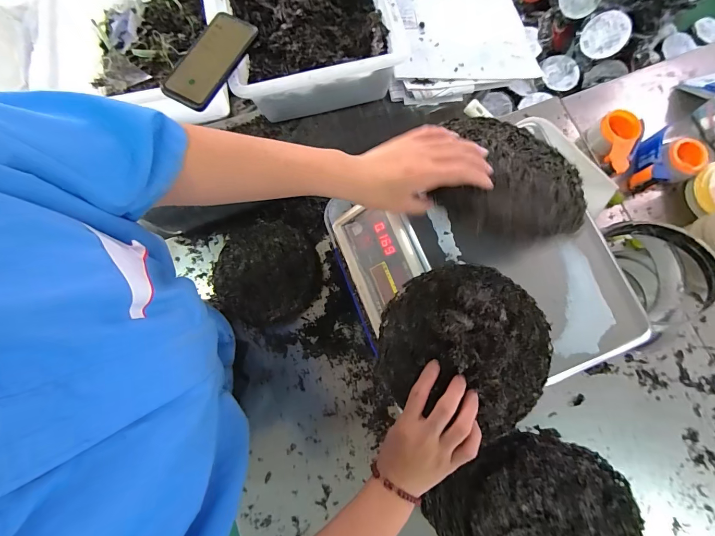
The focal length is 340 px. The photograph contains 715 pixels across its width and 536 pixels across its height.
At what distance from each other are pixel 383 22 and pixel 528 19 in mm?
1236

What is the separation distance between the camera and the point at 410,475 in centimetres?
37.1

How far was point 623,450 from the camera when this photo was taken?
0.651 m

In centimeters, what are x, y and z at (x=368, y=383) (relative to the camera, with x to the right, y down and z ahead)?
(2.2, 23.2, 68.9)

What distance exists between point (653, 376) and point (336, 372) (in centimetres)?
63.7

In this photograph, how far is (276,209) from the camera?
2.444 feet

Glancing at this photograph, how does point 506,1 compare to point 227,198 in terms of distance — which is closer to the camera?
point 227,198

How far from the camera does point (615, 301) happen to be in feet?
1.418

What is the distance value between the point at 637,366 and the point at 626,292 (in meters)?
0.379

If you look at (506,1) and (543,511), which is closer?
(543,511)

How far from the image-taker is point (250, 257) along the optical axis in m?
0.695

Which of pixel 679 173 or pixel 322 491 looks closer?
pixel 322 491

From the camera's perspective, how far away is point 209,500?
31.1 cm

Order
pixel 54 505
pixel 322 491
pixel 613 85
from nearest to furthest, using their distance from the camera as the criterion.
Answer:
pixel 54 505
pixel 322 491
pixel 613 85

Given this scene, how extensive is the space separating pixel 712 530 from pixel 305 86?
3.511 feet

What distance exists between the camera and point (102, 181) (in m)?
0.271

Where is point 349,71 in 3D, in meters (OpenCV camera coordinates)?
(-0.012, -0.300, 0.525)

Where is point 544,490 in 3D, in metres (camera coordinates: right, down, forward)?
(0.222, 0.264, 0.406)

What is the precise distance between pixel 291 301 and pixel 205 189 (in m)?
0.357

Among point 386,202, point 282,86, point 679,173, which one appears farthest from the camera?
point 679,173

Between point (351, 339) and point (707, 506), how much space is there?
2.414 feet

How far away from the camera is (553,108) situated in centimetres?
80.4

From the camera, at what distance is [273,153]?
346 mm
